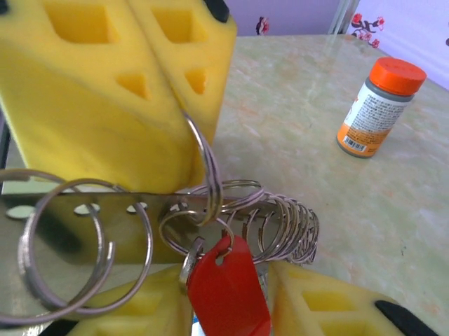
Does the width of the bottle at (391, 84) exceed 7.1 cm?
(A) No
(B) Yes
Answer: A
Not the pixel distance, the real one: how far is the bottle at (391, 84) from the red tag at (225, 293)?
(A) 29 cm
(B) 20 cm
Answer: A
